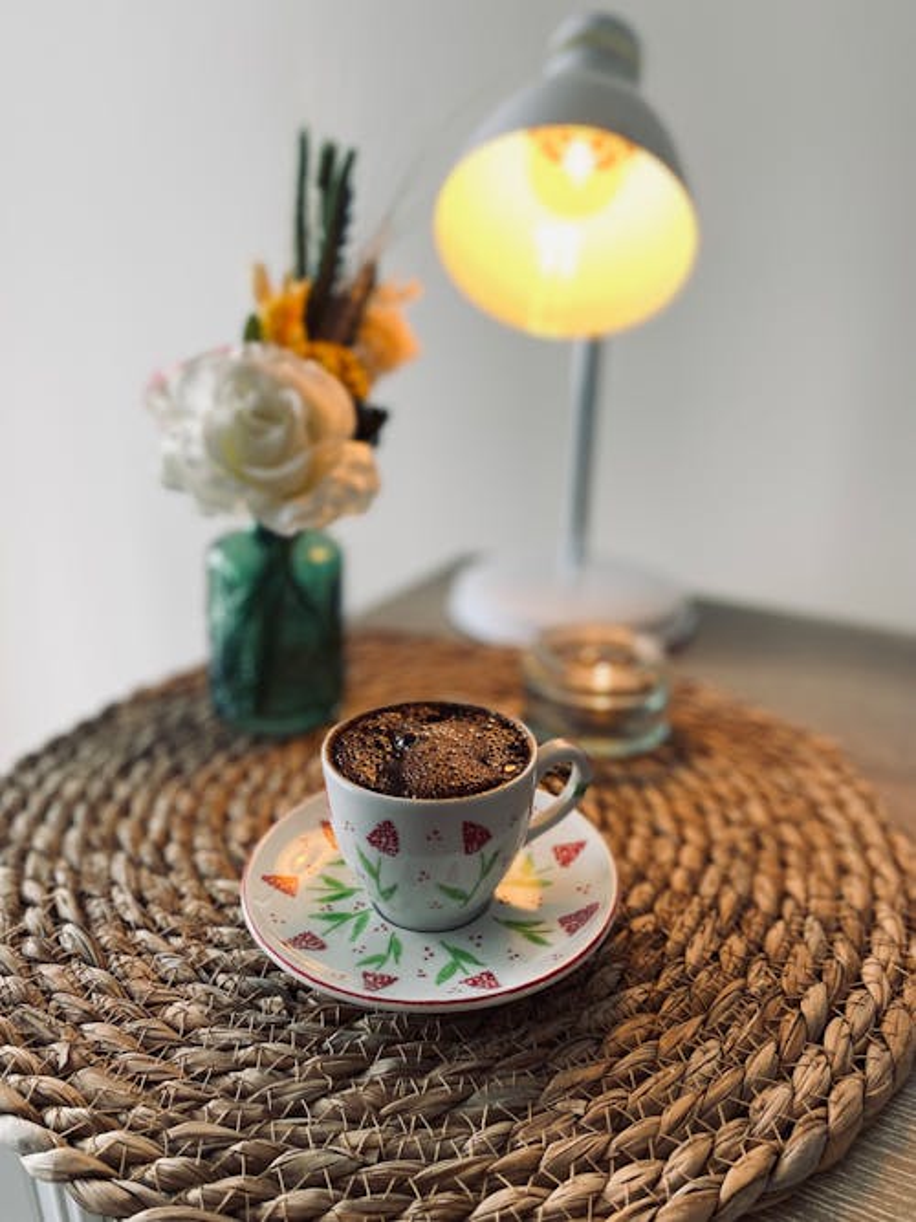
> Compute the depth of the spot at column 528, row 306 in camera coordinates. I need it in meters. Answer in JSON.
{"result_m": 0.829}
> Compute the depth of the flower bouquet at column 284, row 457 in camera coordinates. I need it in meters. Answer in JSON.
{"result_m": 0.689}
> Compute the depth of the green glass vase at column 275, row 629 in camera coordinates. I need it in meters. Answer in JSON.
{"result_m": 0.764}
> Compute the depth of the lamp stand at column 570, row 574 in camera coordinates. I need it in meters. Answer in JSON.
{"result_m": 0.914}
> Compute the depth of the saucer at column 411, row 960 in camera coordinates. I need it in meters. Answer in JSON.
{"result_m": 0.590}
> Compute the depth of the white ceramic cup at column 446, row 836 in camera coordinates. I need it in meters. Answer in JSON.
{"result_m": 0.584}
